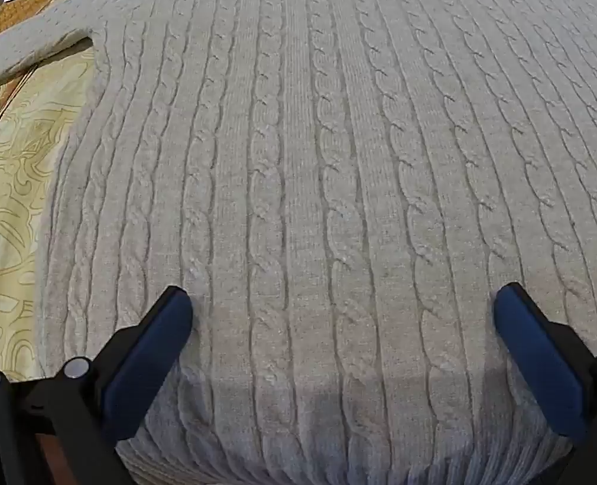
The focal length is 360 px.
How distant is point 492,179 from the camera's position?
0.395 feet

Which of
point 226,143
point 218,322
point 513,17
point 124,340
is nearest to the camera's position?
point 124,340

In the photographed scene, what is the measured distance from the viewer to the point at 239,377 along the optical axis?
10.6 cm

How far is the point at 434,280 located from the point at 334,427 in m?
0.056

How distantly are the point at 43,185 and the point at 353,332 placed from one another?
167 mm

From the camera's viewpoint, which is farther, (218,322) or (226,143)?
(226,143)

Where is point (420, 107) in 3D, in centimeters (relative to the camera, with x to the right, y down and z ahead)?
(5.1, -5.6, 13.8)

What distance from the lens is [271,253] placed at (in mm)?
121

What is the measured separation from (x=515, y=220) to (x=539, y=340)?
0.176 feet

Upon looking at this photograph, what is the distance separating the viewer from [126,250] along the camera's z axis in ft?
0.419

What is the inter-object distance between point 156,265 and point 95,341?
3.8cm

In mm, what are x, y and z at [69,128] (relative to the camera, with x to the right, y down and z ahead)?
(-122, -54, 156)

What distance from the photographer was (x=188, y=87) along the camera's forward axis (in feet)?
0.521

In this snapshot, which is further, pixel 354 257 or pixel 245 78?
pixel 245 78

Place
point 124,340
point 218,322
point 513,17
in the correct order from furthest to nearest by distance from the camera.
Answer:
point 513,17 > point 218,322 > point 124,340

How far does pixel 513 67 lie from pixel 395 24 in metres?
0.069

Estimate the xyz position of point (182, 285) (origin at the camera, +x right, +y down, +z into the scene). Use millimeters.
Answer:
(-40, 15, 121)

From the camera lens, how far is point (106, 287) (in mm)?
122

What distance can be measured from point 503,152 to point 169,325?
13.5 centimetres

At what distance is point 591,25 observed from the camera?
0.519 feet

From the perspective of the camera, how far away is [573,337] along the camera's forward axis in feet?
0.228

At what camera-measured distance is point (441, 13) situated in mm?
168
